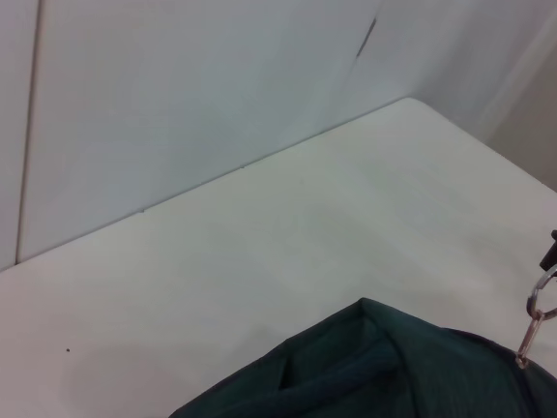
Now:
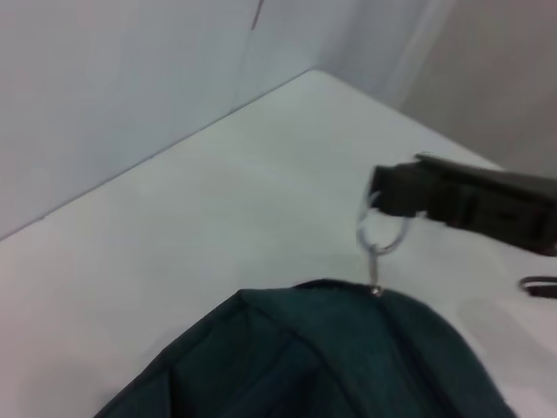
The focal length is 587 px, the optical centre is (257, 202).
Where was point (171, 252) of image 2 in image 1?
[256, 260]
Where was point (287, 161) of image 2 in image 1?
[374, 185]
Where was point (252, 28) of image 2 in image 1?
[358, 53]
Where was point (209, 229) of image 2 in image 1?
[293, 243]
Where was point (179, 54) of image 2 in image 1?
[288, 72]
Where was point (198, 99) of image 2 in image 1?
[297, 116]
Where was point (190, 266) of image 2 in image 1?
[272, 276]
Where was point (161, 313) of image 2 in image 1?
[242, 317]
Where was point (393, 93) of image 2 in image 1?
[482, 127]
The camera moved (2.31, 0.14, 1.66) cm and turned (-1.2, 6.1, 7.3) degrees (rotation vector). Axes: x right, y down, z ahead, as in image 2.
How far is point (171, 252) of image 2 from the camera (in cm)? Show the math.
Same point in image 1: (256, 260)
Lens distortion: small
Without the rotation = (256, 260) rotated by (1.2, -6.1, -7.3) degrees = (200, 252)
Shift in x = 200 - 171 = 29 px
Pixels from centre = 200 - 257 = -57 px
Depth = (focal length * move right - pixels from centre * move ahead) / shift = (587 * 2.31 - (-57) * 1.66) / 29 = (1355.97 - (-94.62)) / 29 = 1450.59 / 29 = 50.0 cm
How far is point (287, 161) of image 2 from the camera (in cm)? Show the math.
Same point in image 1: (374, 185)
Lens distortion: small
Without the rotation = (374, 185) rotated by (1.2, -6.1, -7.3) degrees = (307, 162)
Shift in x = 307 - 287 = 20 px
Pixels from centre = 307 - 257 = 50 px
Depth = (focal length * move right - pixels from centre * move ahead) / shift = (587 * 2.31 - 50 * 1.66) / 20 = (1355.97 - 83) / 20 = 1272.97 / 20 = 63.6 cm
